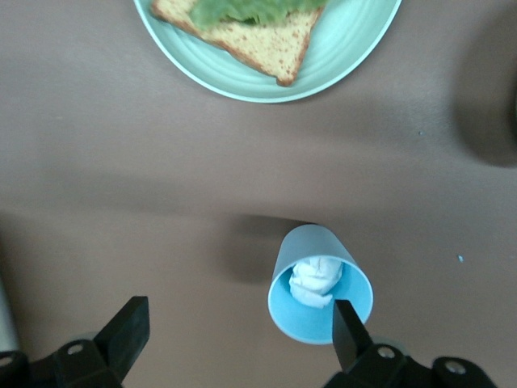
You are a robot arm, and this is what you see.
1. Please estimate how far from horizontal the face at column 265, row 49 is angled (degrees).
approximately 1 degree
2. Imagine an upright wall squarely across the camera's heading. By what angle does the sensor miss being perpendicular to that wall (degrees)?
approximately 18 degrees
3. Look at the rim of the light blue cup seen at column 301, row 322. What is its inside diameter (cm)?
approximately 7.4 centimetres
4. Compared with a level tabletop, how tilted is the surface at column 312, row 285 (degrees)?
approximately 5 degrees
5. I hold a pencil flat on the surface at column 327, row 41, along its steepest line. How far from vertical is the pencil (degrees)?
approximately 78 degrees
